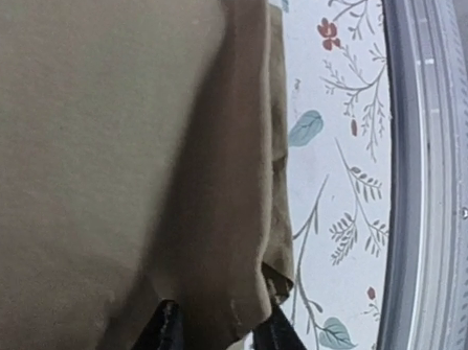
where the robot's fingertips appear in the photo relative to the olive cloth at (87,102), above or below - below
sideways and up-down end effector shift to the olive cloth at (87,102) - 3.8 centimeters to the left, 5.3 centimeters up
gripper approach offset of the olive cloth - 2.9 centimeters
